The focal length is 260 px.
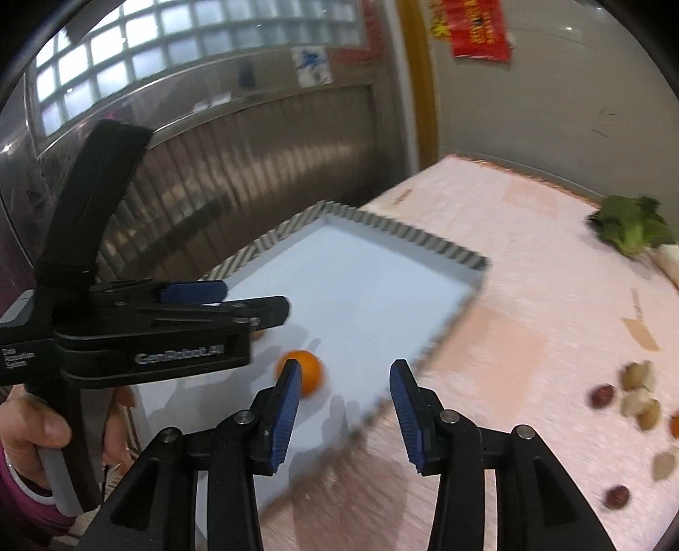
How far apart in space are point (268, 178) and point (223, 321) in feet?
1.253

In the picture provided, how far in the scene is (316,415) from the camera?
175 mm

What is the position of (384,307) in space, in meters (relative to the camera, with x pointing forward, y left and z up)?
(0.234, -0.039, -0.006)

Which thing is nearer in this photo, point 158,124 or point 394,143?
point 158,124

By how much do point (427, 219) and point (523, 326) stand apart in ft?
0.650

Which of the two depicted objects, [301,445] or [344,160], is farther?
[344,160]

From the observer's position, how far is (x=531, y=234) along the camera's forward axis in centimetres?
27.7

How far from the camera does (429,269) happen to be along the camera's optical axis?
25.5cm

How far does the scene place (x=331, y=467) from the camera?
0.146 meters

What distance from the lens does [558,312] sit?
0.190 meters

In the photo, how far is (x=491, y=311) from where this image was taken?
20.9 cm

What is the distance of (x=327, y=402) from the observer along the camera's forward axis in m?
0.180

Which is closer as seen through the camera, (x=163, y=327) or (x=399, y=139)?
(x=163, y=327)

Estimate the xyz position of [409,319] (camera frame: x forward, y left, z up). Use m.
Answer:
(0.220, -0.059, -0.017)

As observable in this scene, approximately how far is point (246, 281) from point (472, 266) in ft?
0.807

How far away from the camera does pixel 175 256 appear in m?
0.332

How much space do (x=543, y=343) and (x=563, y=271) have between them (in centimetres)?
12.3

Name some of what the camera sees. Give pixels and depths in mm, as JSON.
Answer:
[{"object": "orange", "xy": [312, 375], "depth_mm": 173}]
